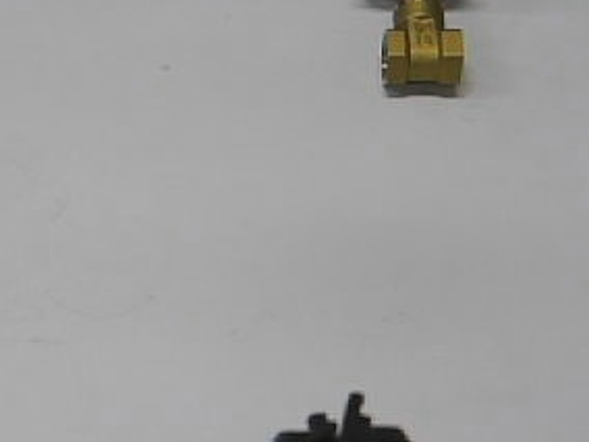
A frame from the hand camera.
1. Estimate the camera's range to pixel <92, 206>.
Looks like 42.4cm.
2. Pixel <583, 393> to pixel <212, 86>, how far?
Somewhere around 21.4cm.
3. Measure pixel <521, 318> to pixel <567, 179>, straight line.
Approximately 7.6cm.
4. How far back from the lens is pixel <50, 223>?
It's about 41.8cm away.
